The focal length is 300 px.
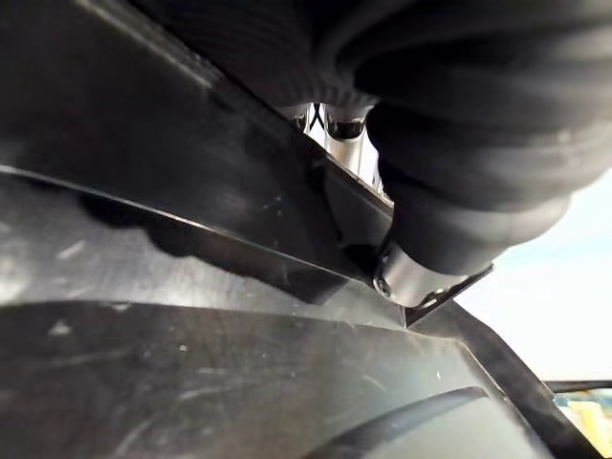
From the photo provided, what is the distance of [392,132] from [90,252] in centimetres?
8.4

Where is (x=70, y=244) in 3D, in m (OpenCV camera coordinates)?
(-0.062, -0.001, 0.076)

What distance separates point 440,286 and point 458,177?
0.050 m

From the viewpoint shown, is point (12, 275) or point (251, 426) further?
point (251, 426)

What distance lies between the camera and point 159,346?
99mm

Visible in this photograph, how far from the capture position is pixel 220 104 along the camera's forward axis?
0.107 meters

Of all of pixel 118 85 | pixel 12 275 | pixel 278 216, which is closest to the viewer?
pixel 12 275

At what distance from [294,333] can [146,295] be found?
5.5 centimetres

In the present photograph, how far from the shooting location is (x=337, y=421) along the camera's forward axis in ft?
0.367

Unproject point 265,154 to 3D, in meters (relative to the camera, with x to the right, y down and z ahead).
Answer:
(-0.018, -0.035, 0.115)

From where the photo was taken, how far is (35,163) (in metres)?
0.075

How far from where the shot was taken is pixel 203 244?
10.6 centimetres

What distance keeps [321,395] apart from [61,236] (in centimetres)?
9.9

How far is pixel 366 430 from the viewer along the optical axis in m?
0.117

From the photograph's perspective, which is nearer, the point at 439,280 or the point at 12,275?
the point at 12,275

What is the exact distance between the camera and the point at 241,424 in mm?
92

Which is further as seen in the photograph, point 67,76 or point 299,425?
point 299,425

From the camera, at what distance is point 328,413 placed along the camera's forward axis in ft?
0.368

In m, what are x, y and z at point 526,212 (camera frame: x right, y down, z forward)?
(0.051, -0.008, 0.071)

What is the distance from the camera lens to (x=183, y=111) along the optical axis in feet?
0.330

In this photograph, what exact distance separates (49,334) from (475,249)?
110mm

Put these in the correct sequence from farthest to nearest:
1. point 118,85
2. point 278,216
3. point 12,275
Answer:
point 278,216
point 118,85
point 12,275

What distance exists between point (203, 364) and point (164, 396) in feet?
0.045
